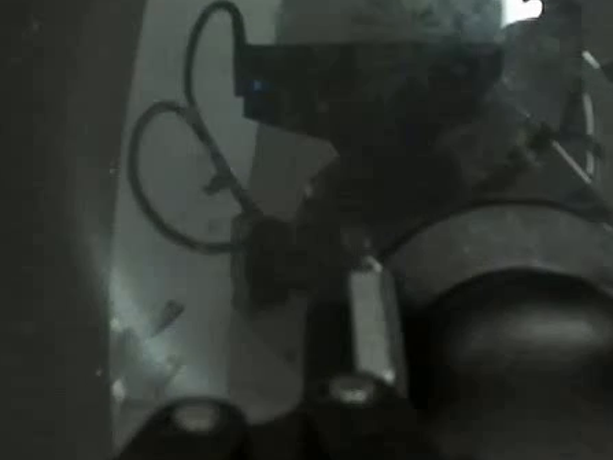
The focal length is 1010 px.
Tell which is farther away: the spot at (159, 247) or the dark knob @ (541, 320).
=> spot at (159, 247)
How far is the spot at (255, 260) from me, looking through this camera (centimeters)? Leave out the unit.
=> 20.6
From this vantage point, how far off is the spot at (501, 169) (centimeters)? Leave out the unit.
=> 20.2
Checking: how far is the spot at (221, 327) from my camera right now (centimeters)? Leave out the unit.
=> 20.9
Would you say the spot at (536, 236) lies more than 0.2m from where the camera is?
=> No.
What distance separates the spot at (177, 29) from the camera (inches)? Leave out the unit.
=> 7.8
